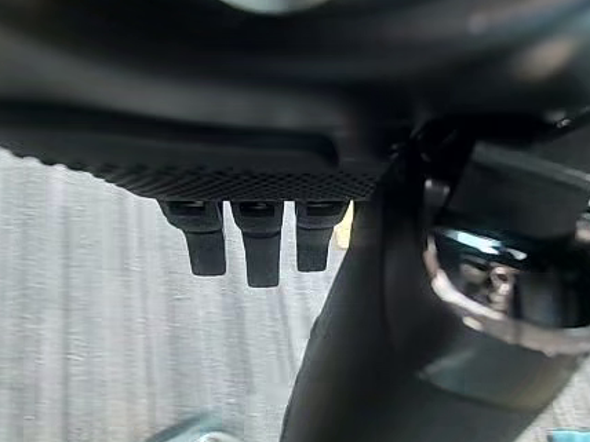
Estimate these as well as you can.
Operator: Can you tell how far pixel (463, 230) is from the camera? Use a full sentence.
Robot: Pixel (463, 230) has a depth from the camera of 71 millimeters.
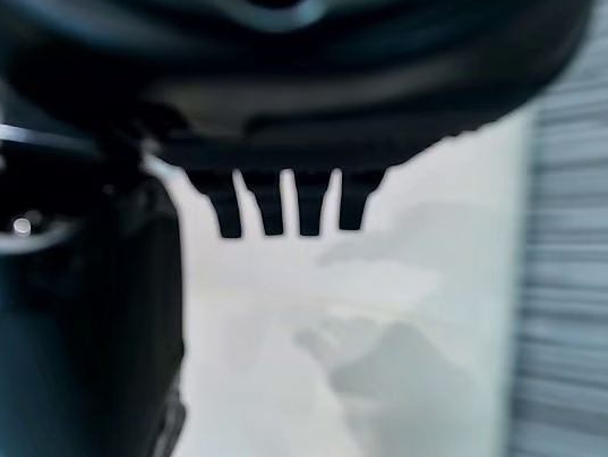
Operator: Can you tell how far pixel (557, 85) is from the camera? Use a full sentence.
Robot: Pixel (557, 85) has a depth from the camera of 698 millimeters.
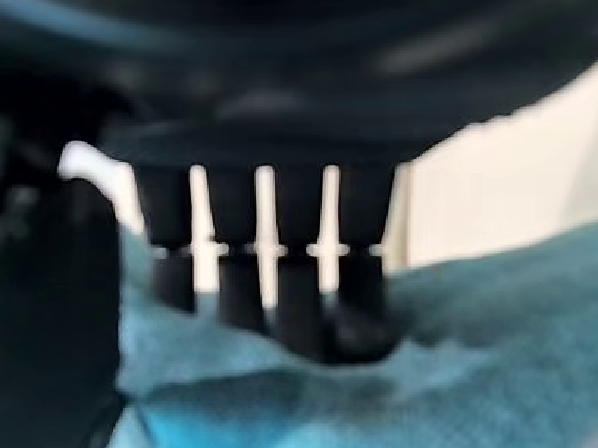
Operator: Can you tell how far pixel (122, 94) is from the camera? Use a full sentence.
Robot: Pixel (122, 94) has a depth from the camera of 63 millimeters.
